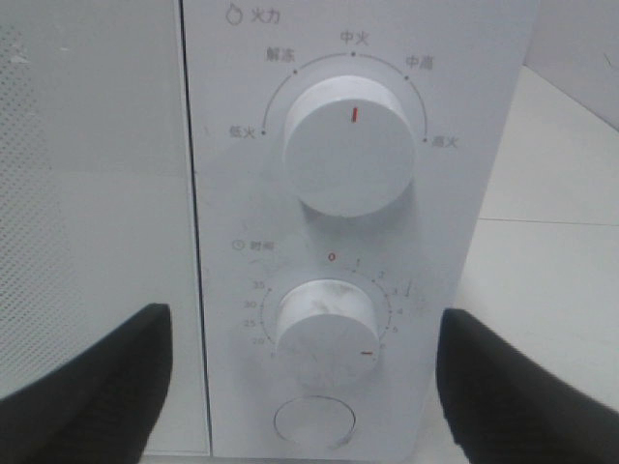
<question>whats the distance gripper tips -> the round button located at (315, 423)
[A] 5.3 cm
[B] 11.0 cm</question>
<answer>[B] 11.0 cm</answer>
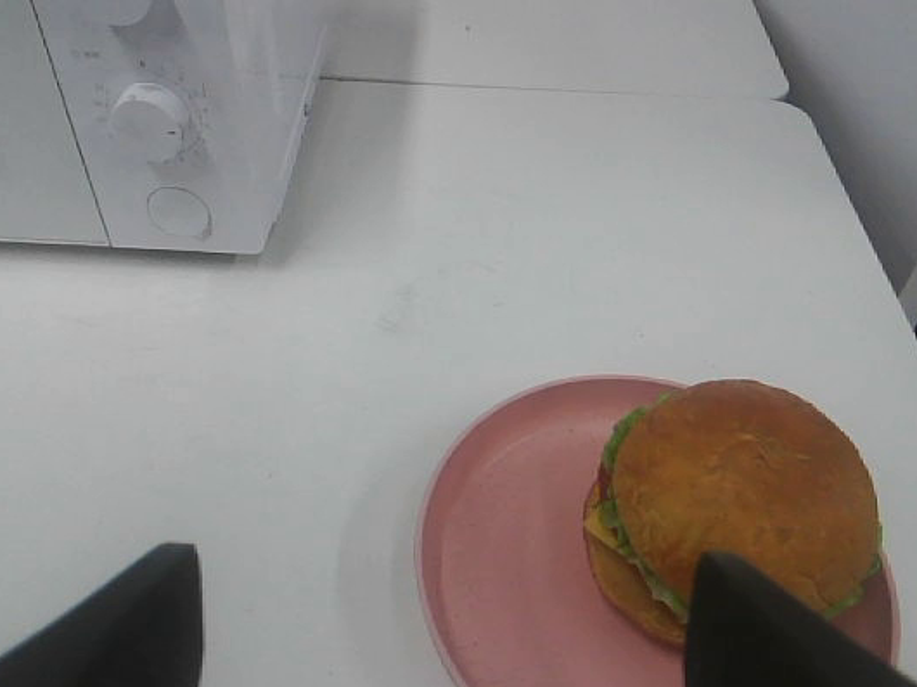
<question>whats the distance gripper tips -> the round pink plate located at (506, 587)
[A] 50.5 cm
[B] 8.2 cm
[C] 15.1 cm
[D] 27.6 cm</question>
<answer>[D] 27.6 cm</answer>
